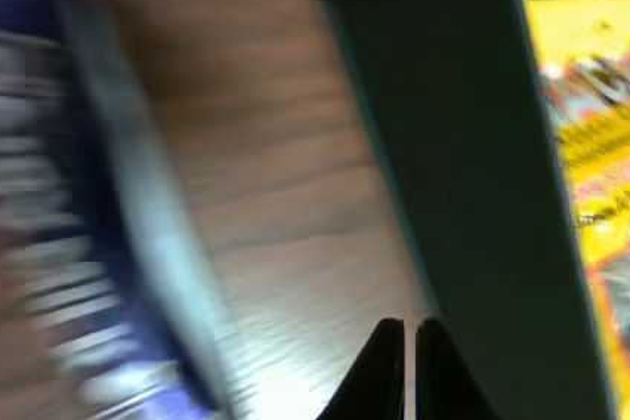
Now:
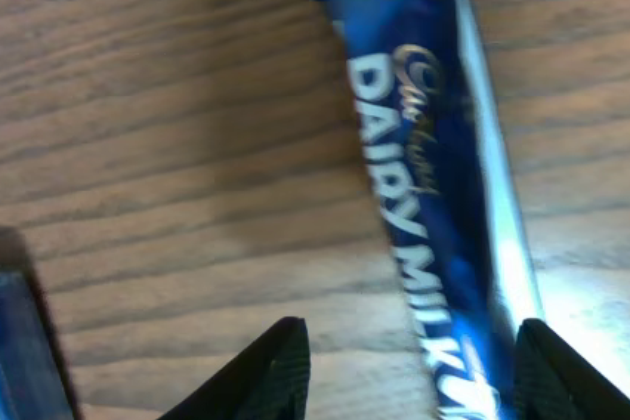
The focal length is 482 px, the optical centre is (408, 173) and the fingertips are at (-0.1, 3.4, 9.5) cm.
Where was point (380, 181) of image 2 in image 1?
[9, 175]
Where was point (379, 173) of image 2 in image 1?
[8, 168]
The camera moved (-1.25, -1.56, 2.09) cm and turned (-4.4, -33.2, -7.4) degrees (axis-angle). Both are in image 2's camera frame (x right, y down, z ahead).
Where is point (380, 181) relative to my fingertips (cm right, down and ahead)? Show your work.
In image 1: (9, 175)
Lens distortion: small
With the camera's turn undone = (9, 175) rotated by (4.4, 33.2, 7.4) degrees = (357, 116)
Parallax in y = 116 - 181 = -65 px
Pixels from centre = 116 - 173 = -57 px
Depth = (focal length * move down - pixels from centre * move ahead) / parallax = (482 * (-1.56) - (-57) * 2.09) / (-65) = (-751.92 - (-119.13)) / (-65) = -632.79 / (-65) = 9.7 cm
Right of the camera = (x - centre x) * depth / focal length = (380 - 408) * 9.7 / 482 = -0.6 cm
Down from the camera = (y - centre y) * depth / focal length = (181 - 173) * 9.7 / 482 = 0.2 cm
From the fingertips = (right, down, depth) - fingertips = (-0.6, 0.2, 9.7) - (-0.1, 3.4, 9.5) = (-0.5, -3.2, 0.2) cm
Would closing now pinch that exact spot? no
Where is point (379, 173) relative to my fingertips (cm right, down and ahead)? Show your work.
In image 1: (8, 168)
Lens distortion: small
With the camera's turn undone = (8, 168) rotated by (4.4, 33.2, 7.4) degrees = (357, 111)
Parallax in y = 111 - 173 = -62 px
Pixels from centre = 111 - 173 = -62 px
Depth = (focal length * move down - pixels from centre * move ahead) / parallax = (482 * (-1.56) - (-62) * 2.09) / (-62) = (-751.92 - (-129.58)) / (-62) = -622.34 / (-62) = 10.0 cm
Right of the camera = (x - centre x) * depth / focal length = (379 - 408) * 10.0 / 482 = -0.6 cm
Down from the camera = (y - centre y) * depth / focal length = (173 - 173) * 10.0 / 482 = 0.0 cm
From the fingertips = (right, down, depth) - fingertips = (-0.6, 0.0, 10.0) - (-0.1, 3.4, 9.5) = (-0.5, -3.4, 0.5) cm
Would closing now pinch that exact spot? no
